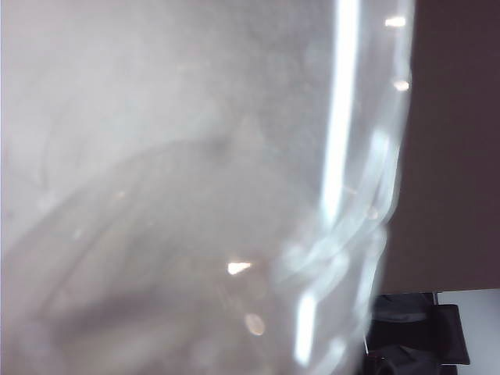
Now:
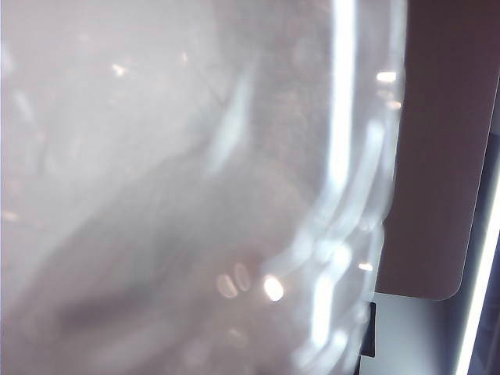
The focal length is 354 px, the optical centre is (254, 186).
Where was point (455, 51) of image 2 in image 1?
[462, 21]
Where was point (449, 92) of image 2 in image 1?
[468, 64]
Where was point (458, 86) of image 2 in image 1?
[476, 55]
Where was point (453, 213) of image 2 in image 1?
out of view
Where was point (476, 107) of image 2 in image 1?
out of view
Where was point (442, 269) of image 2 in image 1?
out of view
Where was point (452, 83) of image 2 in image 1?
[469, 54]
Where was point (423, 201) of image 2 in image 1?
[472, 182]
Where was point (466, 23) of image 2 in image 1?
out of view
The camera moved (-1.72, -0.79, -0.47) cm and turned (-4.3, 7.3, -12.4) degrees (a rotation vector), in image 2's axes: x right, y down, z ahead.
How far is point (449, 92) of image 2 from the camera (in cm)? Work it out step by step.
In image 1: (468, 64)
Lens distortion: small
Without the rotation = (468, 64) rotated by (4.3, -7.3, 12.4) degrees = (437, 86)
Shift in x = 437 − 449 = -12 px
Pixels from centre = 437 − 254 = 183 px
Depth = (focal length × move right − pixels from centre × move ahead) / shift = (354 × (-1.72) − 183 × (-0.47)) / (-12) = (-608.88 − (-86.01)) / (-12) = -522.87 / (-12) = 43.6 cm
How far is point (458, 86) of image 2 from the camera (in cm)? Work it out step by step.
In image 1: (476, 55)
Lens distortion: small
Without the rotation = (476, 55) rotated by (4.3, -7.3, 12.4) degrees = (446, 79)
Shift in x = 446 − 458 = -12 px
Pixels from centre = 446 − 254 = 192 px
Depth = (focal length × move right − pixels from centre × move ahead) / shift = (354 × (-1.72) − 192 × (-0.47)) / (-12) = (-608.88 − (-90.24)) / (-12) = -518.64 / (-12) = 43.2 cm
